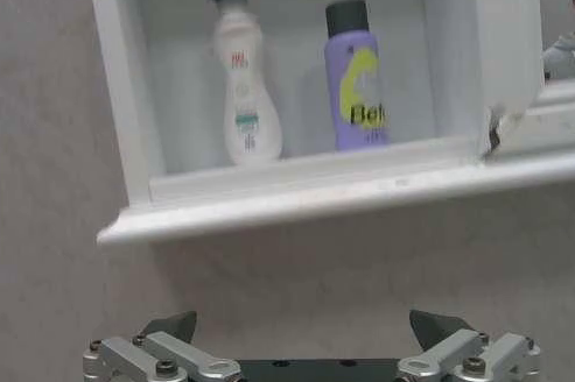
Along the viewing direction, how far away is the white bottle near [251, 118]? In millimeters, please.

386 millimeters

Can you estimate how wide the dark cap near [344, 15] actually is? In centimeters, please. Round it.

3 centimeters

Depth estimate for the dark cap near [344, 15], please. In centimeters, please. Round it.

38 centimeters

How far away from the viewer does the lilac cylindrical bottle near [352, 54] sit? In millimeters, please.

374 millimeters

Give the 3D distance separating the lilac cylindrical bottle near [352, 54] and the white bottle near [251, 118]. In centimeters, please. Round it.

10 centimeters

